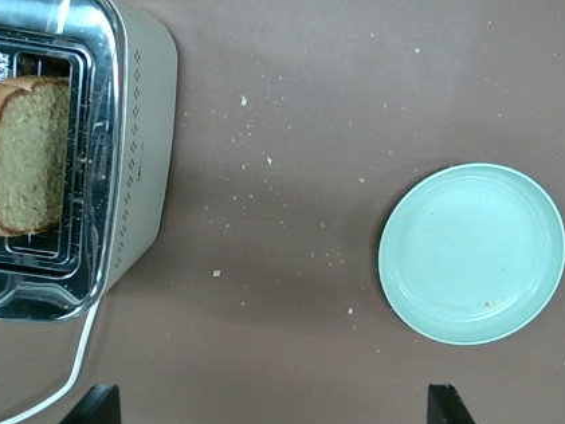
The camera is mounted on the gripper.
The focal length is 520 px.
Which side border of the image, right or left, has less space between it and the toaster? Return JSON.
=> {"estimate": "left"}
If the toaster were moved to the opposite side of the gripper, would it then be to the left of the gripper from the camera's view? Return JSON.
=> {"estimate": "no"}
